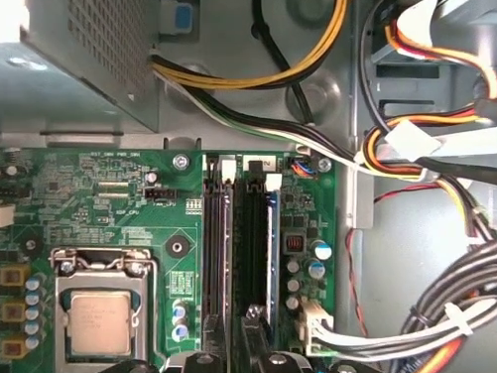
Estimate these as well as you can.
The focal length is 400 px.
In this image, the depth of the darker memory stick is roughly 6.9 inches.
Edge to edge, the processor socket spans 1.2 inches.
